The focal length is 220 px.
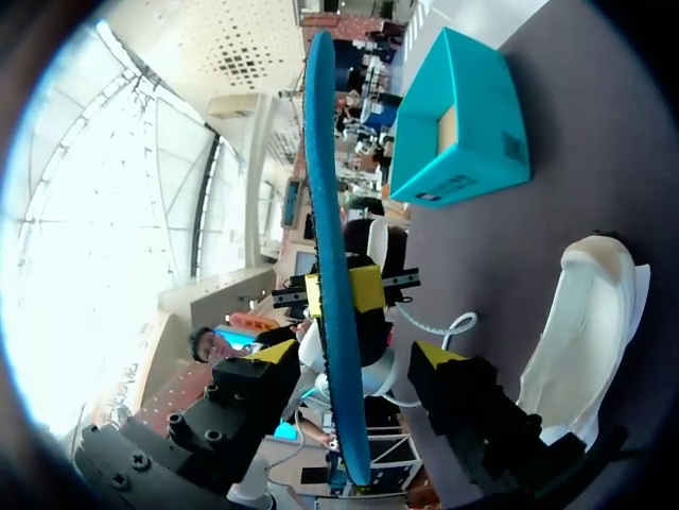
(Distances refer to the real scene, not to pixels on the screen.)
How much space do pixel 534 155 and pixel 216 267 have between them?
8180 mm

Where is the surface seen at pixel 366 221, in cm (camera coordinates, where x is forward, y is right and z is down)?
(175.3, 8.8, -31.3)

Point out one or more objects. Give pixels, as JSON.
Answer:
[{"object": "insole", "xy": [329, 213]}]

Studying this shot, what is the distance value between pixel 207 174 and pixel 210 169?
0.210 metres

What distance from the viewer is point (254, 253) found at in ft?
23.415

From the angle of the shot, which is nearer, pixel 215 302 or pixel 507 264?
pixel 507 264

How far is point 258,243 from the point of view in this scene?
7.117 metres

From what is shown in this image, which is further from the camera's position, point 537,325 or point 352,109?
point 352,109

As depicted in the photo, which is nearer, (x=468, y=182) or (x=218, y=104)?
(x=468, y=182)

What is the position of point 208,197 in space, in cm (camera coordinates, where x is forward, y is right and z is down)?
(617.2, -498.2, -216.9)

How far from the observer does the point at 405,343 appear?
699 millimetres

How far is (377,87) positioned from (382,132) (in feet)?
5.752

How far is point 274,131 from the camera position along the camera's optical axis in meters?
5.989

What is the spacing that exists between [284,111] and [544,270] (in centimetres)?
732.2

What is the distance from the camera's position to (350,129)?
4491 mm

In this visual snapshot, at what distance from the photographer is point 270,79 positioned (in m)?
4.454

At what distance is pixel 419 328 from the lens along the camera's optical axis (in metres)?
0.615

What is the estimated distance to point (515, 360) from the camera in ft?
0.783
